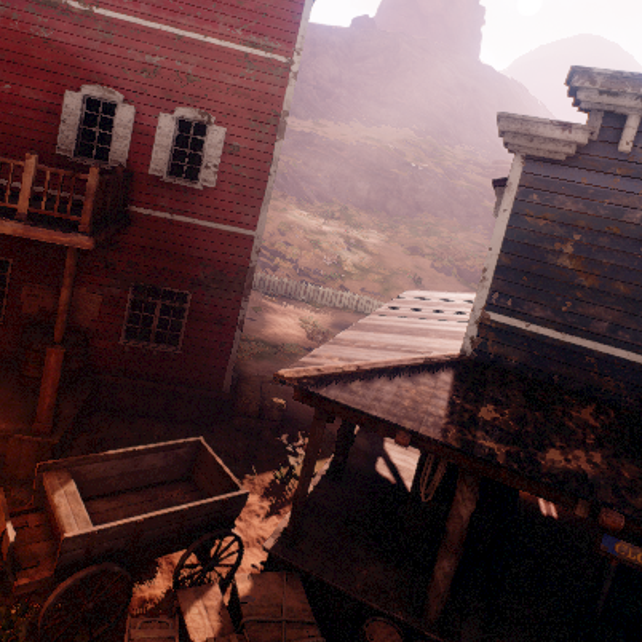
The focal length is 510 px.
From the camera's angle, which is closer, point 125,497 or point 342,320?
point 125,497

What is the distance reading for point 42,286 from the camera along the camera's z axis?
11388mm

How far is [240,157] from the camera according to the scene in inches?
442

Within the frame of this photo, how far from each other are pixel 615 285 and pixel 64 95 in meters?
11.0

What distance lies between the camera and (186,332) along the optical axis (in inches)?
484

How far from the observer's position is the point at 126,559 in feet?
24.6

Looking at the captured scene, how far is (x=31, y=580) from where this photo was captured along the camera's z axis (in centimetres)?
670

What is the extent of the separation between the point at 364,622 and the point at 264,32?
10.9m

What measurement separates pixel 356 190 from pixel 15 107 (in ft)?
126

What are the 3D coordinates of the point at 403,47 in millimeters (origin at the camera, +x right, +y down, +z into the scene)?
(11828, -39566, 69025)

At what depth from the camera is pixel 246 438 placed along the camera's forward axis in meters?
13.0

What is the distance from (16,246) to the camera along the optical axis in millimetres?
11048

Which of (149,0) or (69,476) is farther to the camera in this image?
(149,0)

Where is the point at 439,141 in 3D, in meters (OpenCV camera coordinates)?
(14.58, -22.30, 60.79)

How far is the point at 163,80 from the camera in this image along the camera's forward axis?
10.4m

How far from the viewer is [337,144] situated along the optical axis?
50.8 meters

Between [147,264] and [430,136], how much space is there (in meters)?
56.6

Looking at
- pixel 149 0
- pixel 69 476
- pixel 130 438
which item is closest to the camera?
pixel 69 476

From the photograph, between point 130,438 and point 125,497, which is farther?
point 130,438

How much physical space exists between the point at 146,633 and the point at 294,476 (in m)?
4.96

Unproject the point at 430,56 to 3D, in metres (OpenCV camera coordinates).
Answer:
(16.05, -38.96, 70.73)

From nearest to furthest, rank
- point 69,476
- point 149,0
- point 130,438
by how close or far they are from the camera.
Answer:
point 69,476, point 149,0, point 130,438

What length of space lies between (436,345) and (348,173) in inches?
1633
